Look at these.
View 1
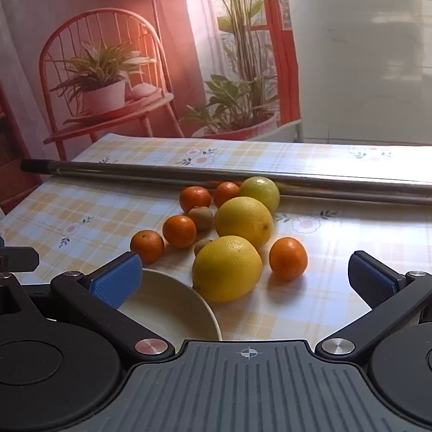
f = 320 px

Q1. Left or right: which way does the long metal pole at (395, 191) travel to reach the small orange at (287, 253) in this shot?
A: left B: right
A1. A

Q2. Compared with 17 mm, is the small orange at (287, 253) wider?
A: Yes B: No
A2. A

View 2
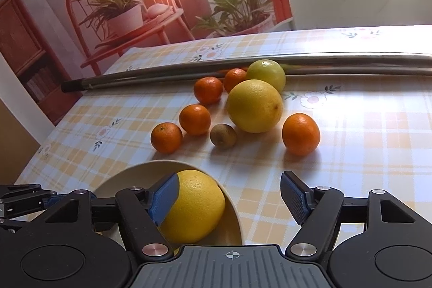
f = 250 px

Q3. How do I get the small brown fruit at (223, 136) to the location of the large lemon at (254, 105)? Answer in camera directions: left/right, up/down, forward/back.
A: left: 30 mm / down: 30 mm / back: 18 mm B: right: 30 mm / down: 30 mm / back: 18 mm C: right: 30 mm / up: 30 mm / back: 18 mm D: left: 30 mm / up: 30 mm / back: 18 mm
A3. C

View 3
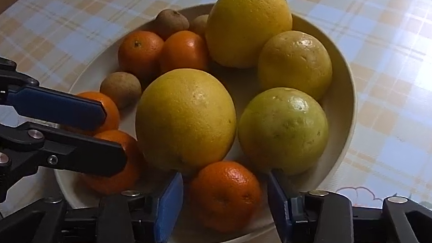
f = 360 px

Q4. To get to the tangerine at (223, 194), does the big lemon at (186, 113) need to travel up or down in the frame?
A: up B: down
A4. B

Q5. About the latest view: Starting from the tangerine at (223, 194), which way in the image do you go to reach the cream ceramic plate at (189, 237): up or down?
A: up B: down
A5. B

